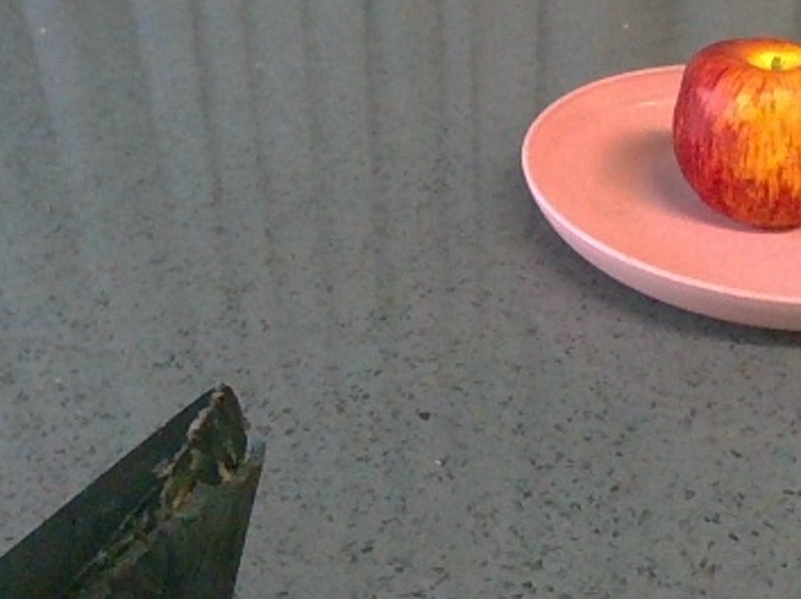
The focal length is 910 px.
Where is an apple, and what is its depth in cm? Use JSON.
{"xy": [768, 121], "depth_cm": 31.7}
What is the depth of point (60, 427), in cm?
26.2
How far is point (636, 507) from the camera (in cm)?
23.6
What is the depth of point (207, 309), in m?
0.314
